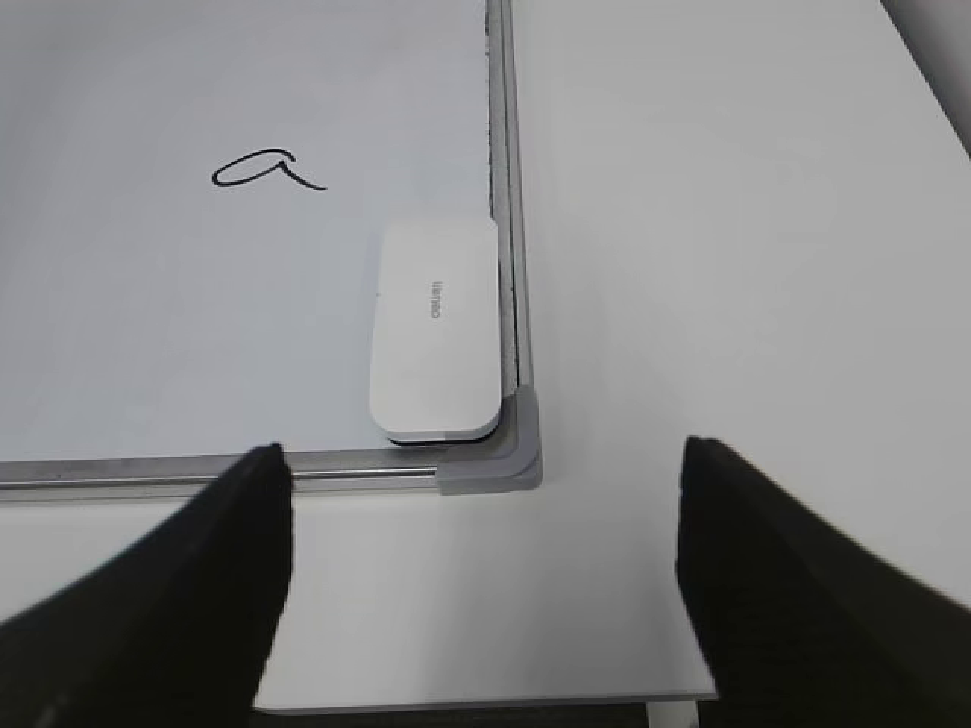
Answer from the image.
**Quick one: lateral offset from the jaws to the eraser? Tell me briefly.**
0.017 m left to line up with the eraser.

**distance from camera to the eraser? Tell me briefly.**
Close to 0.353 m.

